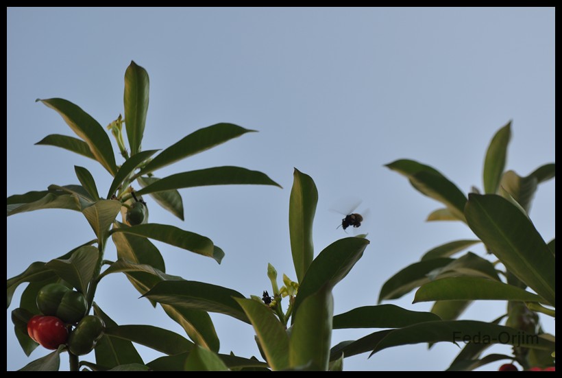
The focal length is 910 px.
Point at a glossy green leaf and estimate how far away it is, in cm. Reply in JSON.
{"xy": [462, 335], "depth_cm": 63.1}
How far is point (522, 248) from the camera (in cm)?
65.0
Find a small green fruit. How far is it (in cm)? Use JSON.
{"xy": [62, 302], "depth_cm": 74.0}
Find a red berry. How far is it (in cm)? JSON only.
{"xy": [47, 331], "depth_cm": 72.8}
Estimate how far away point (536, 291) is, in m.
0.669
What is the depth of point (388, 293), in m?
0.973
